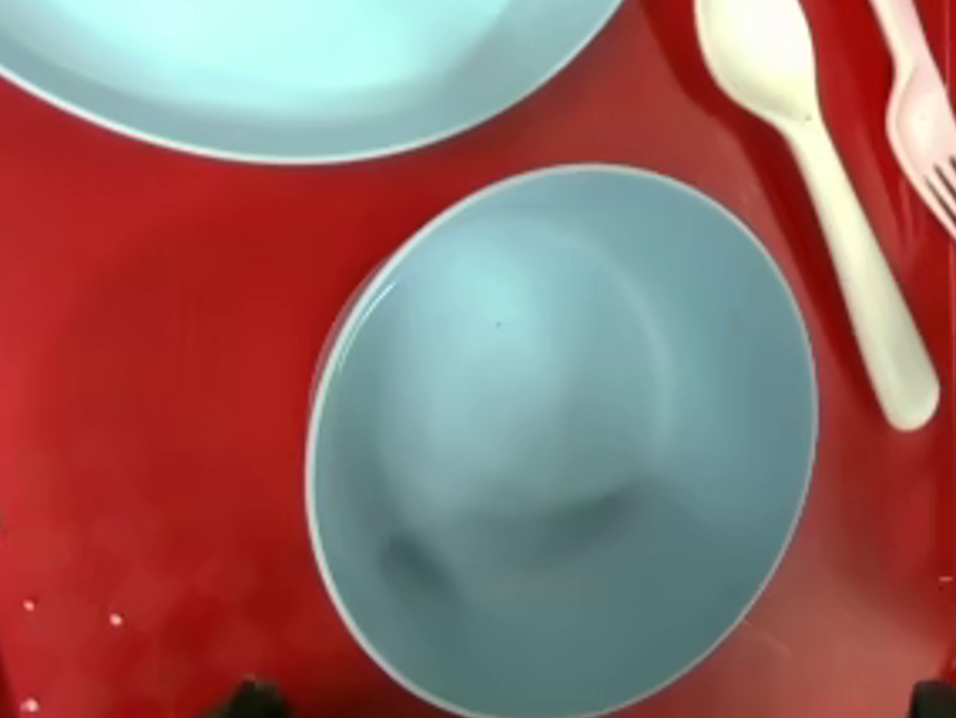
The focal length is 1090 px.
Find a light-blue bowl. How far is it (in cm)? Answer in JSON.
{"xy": [561, 404], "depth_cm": 27.3}
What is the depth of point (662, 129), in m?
0.278
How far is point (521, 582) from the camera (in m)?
0.268
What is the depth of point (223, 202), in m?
0.230
